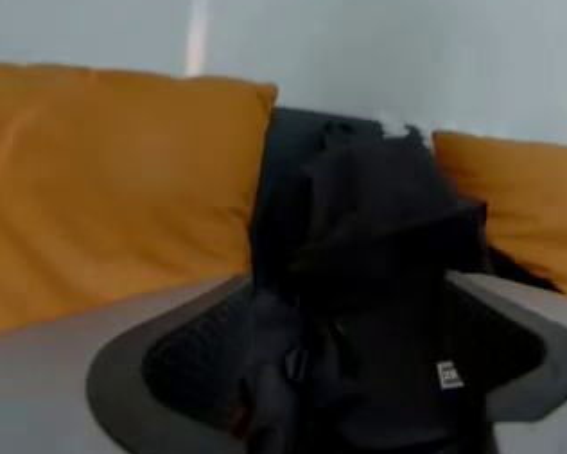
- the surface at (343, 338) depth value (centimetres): 28.9
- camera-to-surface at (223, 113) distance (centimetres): 25.9
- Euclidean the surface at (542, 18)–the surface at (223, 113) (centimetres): 61.6
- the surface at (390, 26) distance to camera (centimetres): 30.8
